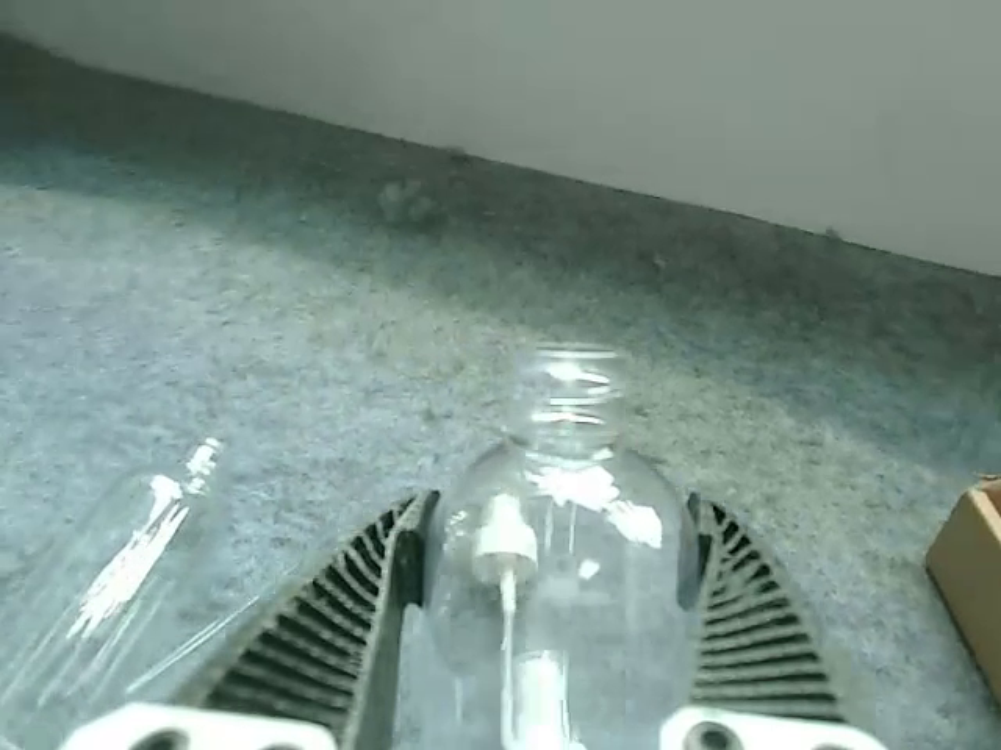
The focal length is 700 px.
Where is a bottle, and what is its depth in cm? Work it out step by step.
Pixel: (560, 574)
Edges: (427, 547), (696, 547)
Span in the image = 696 - 427 = 269 px
True span ≈ 4.3 cm
Distance = focal length · true span / span in the image = 700 · 4.3 / 269 = 11.2 cm
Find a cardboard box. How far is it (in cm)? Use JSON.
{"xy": [964, 555], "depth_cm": 23.4}
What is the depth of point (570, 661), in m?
0.106
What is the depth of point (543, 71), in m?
0.431
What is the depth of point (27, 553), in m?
0.249
